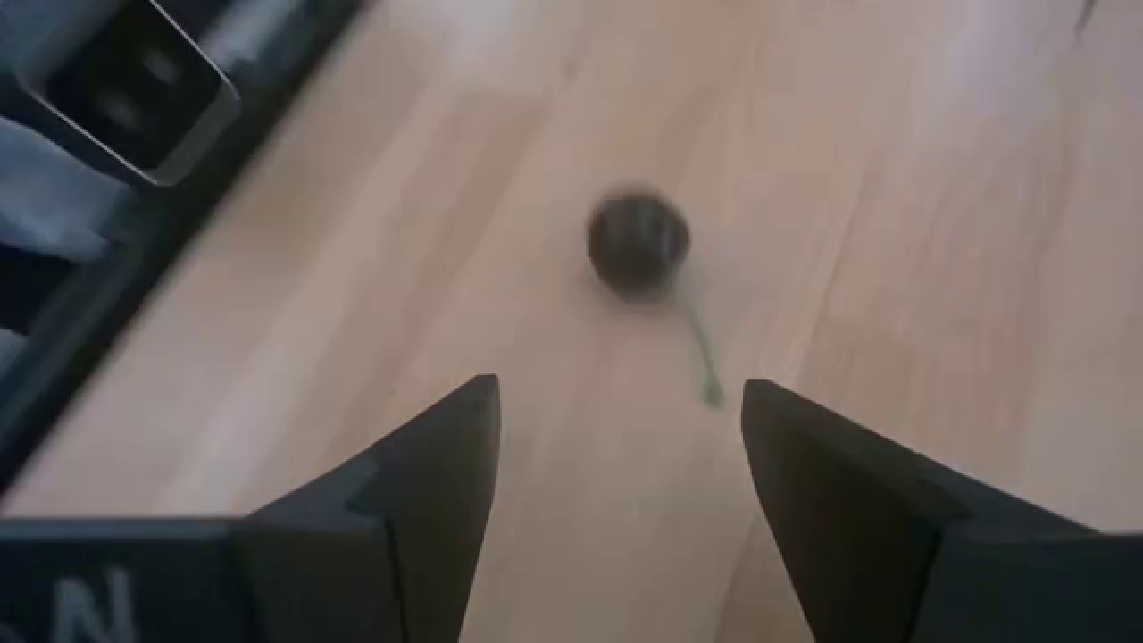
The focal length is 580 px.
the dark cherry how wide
Approx. 25mm.
